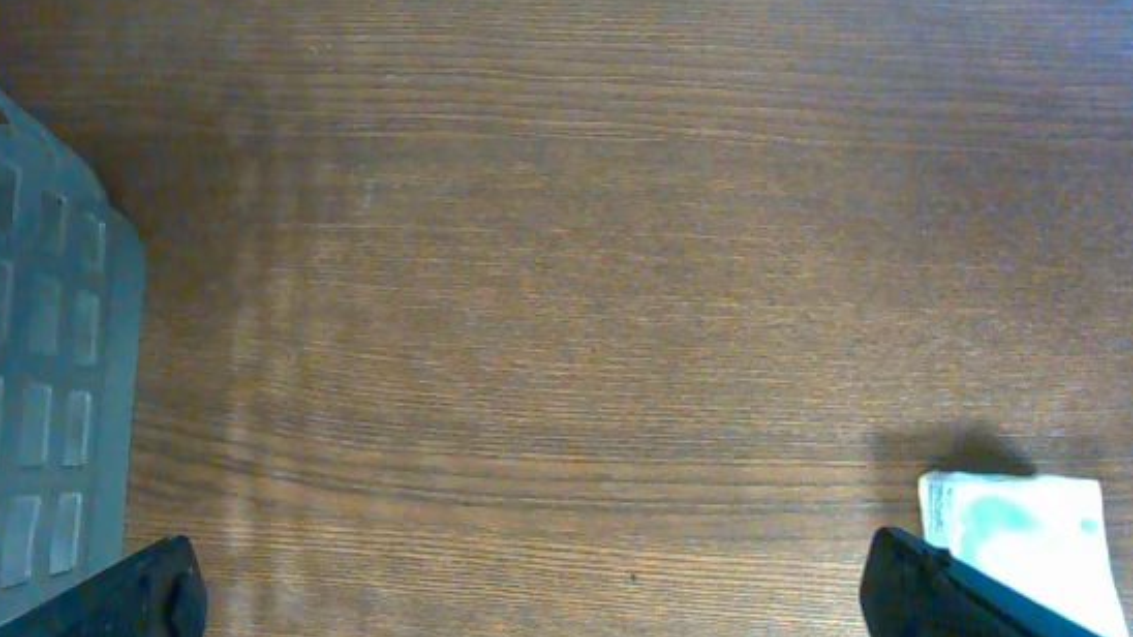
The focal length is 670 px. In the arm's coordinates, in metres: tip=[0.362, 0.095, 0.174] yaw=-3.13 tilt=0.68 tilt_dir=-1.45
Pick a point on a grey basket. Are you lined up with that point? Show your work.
Grey basket: pixel (9, 257)
Going straight down, the gripper lands at: (574, 513)
Offset right in the picture ≈ -0.180 m
Offset up in the picture ≈ 0.082 m
Picture right, in the arm's axes = (cos(yaw), sin(yaw)) = (cos(-3.13), sin(-3.13)) = (-1.000, -0.012)
Picture up, in the arm's axes = (-sin(yaw), cos(yaw)) = (0.012, -1.000)
Move = offset right × picture right + offset up × picture up = -0.180 × (-1.000, -0.012) + 0.082 × (0.012, -1.000) = (0.181, -0.080) m
Target = tip + move = (0.362, 0.095) + (0.181, -0.080) = (0.543, 0.015) m
Distance to move = √(0.181² + (-0.080)²) = 0.198 m
Lined up (within 0.02 m)? 0.198 ≥ 0.02, so no
